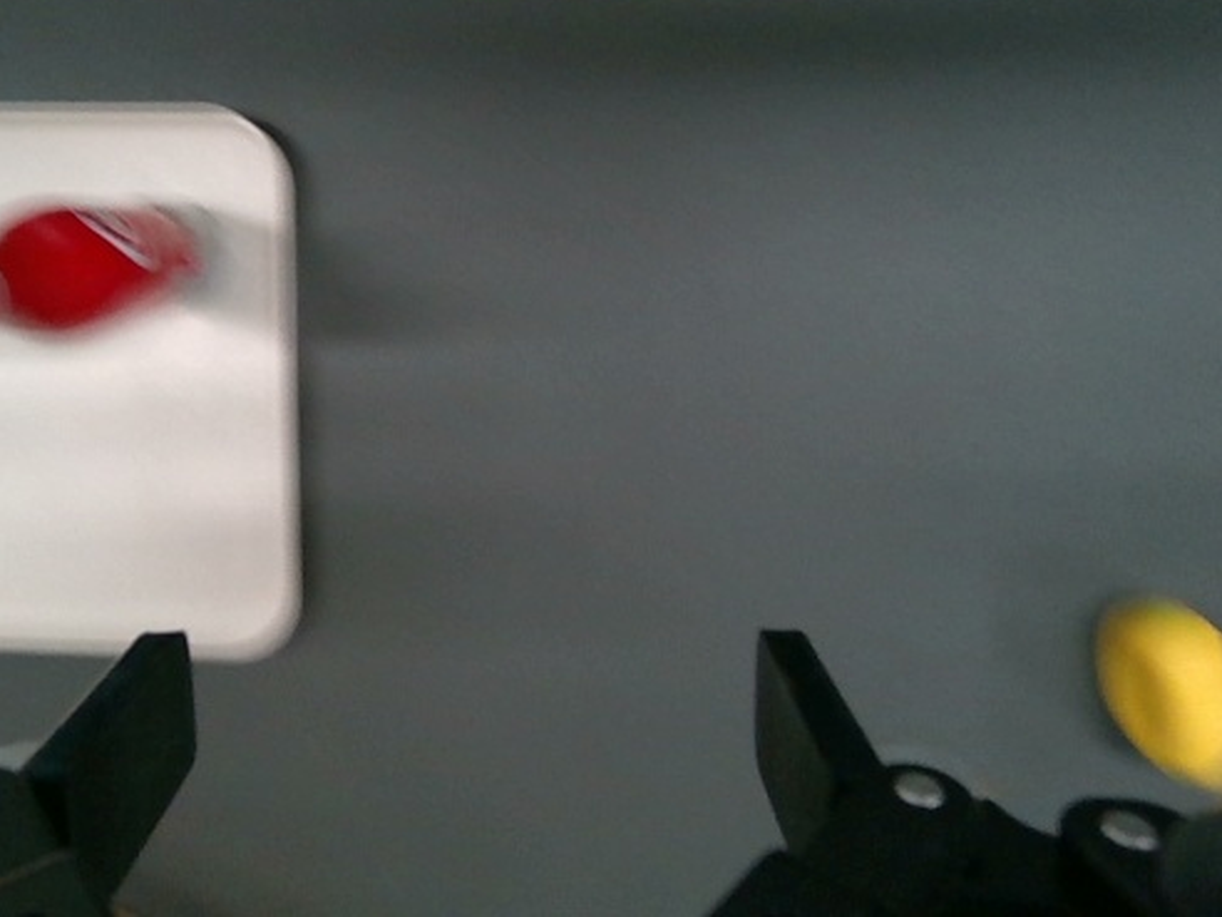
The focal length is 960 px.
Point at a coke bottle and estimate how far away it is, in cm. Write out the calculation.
Location: (60, 269)
Endpoints: (32, 213), (38, 330)
Apparent size = √((38 − 32)² + (330 − 213)²) = 117 px
Real size ≈ 4.4 cm
Depth = focal length × real size ÷ apparent size = 960 × 4.4 ÷ 117 = 36.1 cm
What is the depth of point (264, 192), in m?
0.463
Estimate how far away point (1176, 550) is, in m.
0.479
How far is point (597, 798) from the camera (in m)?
0.495
